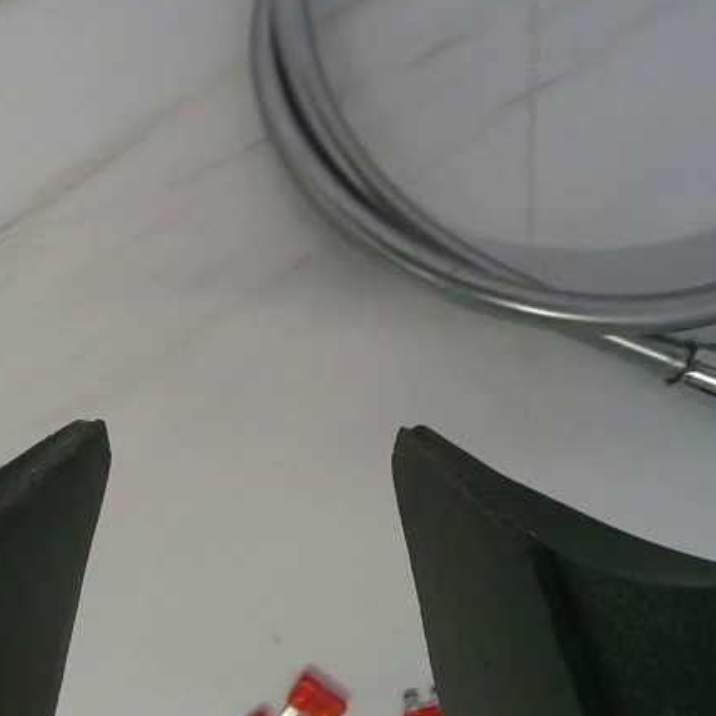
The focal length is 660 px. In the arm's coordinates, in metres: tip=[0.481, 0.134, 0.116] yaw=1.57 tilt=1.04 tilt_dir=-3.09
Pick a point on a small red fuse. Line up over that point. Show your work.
Small red fuse: pixel (312, 700)
Where the gripper would land: (272, 448)
Gap right in the picture ≈ 0.013 m
Gap up in the picture ≈ -0.090 m
Picture right, in the arm's axes = (cos(yaw), sin(yaw)) = (cos(1.57), sin(1.57)) = (0.001, 1.000)
Picture up, in the arm's axes = (-sin(yaw), cos(yaw)) = (-1.000, 0.001)
Move = gap right * picture right + gap up * picture up = 0.013 * (0.001, 1.000) + (-0.090) * (-1.000, 0.001) = (0.090, 0.013) m
Target = tip + move = (0.481, 0.134) + (0.090, 0.013) = (0.571, 0.147) m
Distance to move = sqrt(0.090^2 + 0.013^2) = 0.091 m
Already lined up (within 0.02 m)? 0.091 >= 0.02, so no
